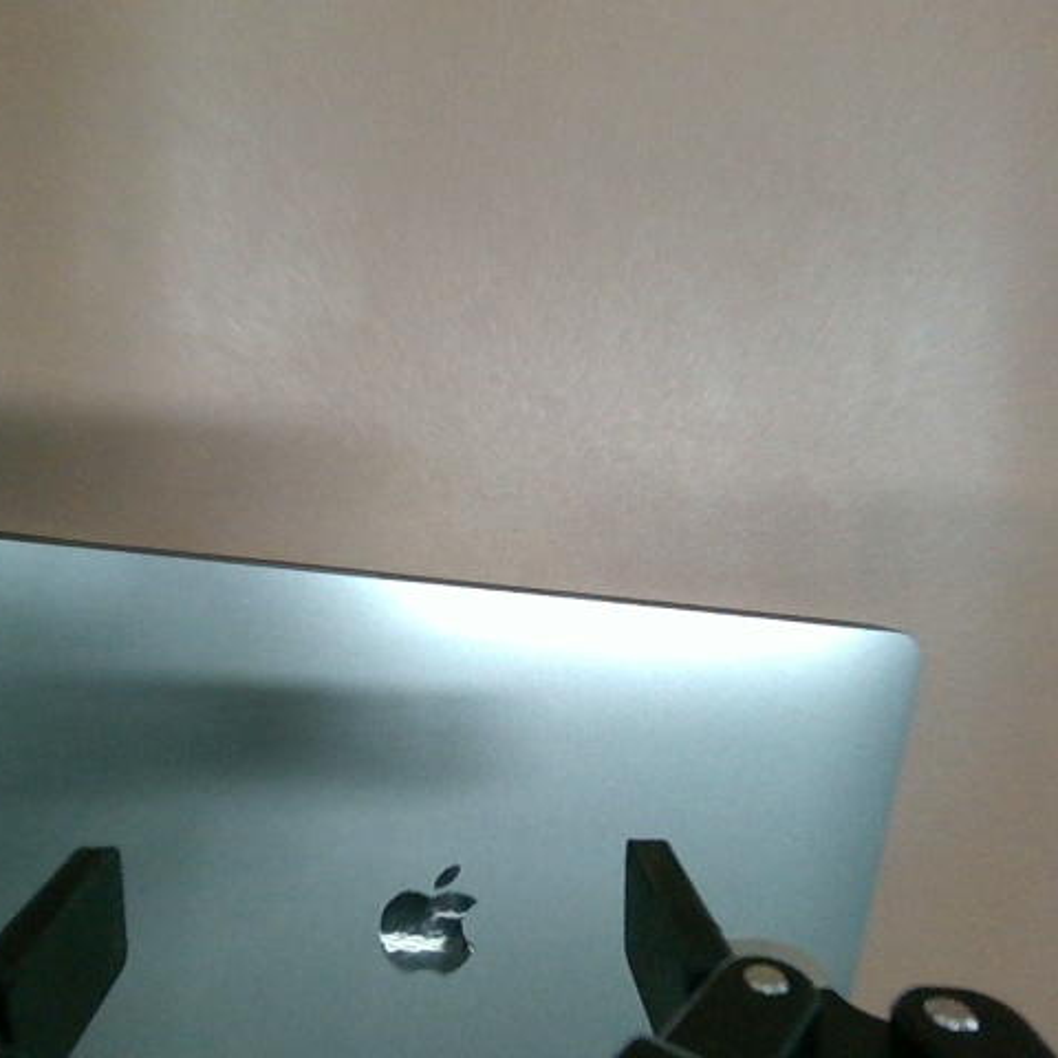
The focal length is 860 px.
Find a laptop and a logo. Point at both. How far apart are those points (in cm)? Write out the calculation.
Laptop: pixel (369, 787), depth: about 25.9 cm
Logo: pixel (422, 926), depth: about 26.8 cm
Offset across the image: about 4.9 cm
Depth offset = 26.8 - 25.9 = 0.9 cm
Distance = sqrt(offset across the image^2 + depth offset^2) = sqrt(4.9^2 + 0.9^2) = 5.0 cm
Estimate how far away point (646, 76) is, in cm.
24.5
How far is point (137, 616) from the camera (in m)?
0.242
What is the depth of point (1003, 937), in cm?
30.5
